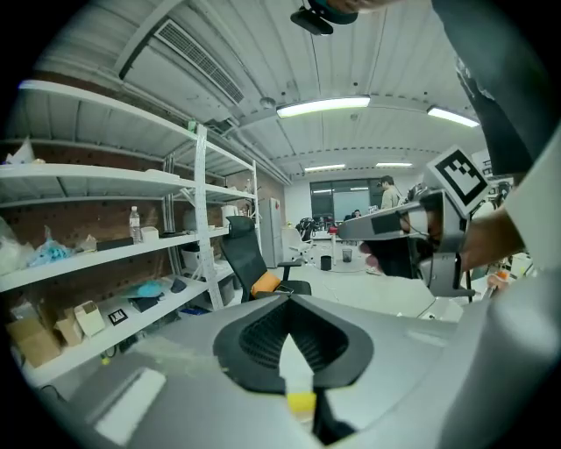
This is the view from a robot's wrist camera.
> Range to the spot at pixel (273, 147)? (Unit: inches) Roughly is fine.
115in
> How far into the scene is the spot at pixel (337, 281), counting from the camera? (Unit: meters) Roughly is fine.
2.02m
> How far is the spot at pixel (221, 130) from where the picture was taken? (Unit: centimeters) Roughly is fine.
175cm
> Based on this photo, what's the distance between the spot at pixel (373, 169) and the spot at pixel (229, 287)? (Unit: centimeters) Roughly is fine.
582cm
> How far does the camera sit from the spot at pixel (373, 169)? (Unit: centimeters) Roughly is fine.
431cm
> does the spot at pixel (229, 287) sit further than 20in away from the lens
Yes
